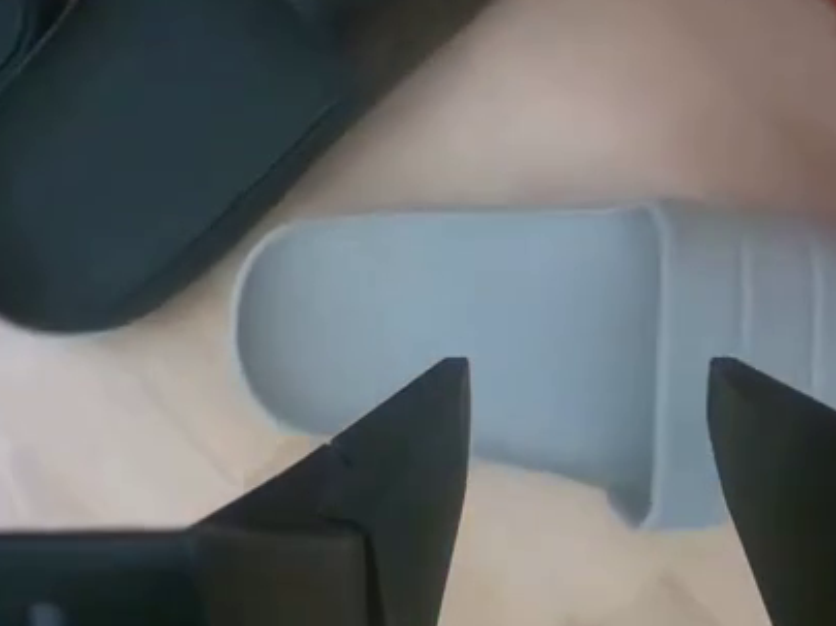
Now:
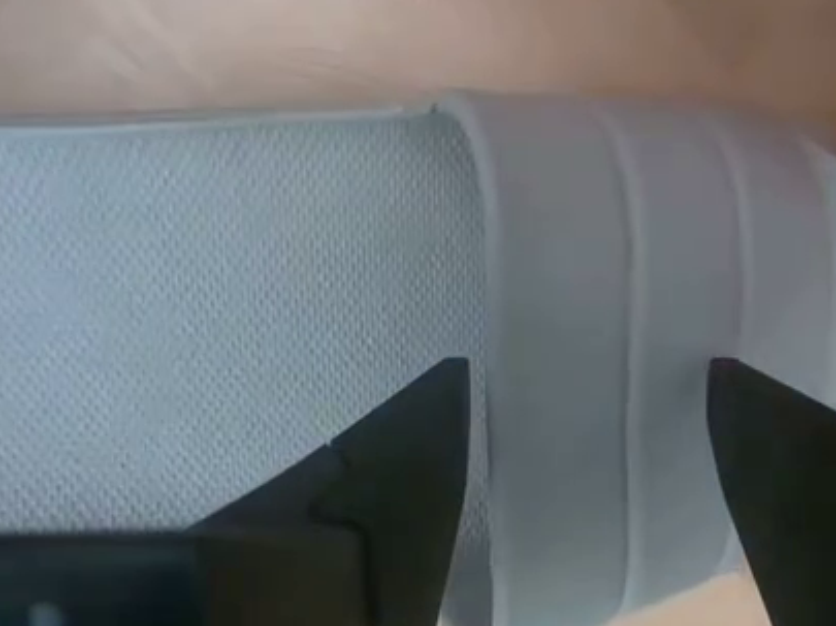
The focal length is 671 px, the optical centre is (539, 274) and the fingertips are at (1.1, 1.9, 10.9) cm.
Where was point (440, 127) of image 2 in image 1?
[640, 220]
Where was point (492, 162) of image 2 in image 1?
[671, 242]
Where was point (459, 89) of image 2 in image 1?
[661, 198]
